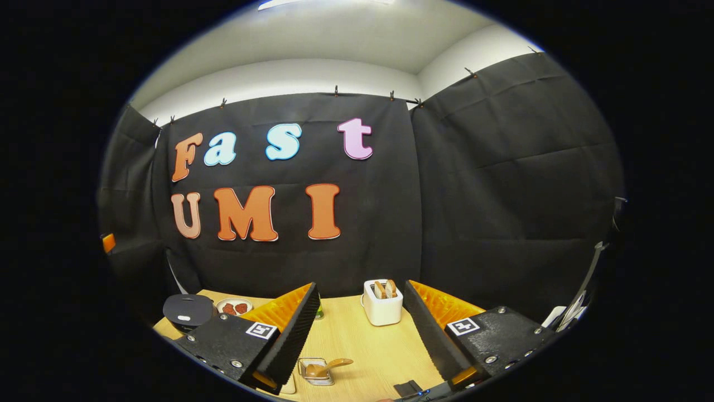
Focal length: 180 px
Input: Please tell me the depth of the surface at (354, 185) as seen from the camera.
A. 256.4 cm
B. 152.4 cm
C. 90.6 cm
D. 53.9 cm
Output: C.
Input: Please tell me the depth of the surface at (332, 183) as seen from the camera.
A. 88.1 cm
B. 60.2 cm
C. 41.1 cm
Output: A.
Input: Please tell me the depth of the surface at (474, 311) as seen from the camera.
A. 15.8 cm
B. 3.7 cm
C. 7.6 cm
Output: C.
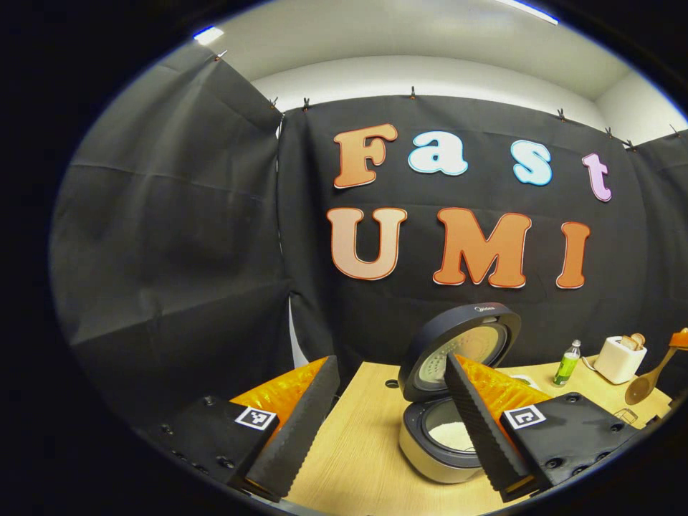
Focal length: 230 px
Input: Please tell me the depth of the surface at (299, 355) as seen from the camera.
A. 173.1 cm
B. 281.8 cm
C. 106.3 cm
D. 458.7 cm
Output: C.
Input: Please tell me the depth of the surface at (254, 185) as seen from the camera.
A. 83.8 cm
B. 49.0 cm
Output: A.
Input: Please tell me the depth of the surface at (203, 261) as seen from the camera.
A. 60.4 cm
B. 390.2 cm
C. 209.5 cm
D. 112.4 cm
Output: A.
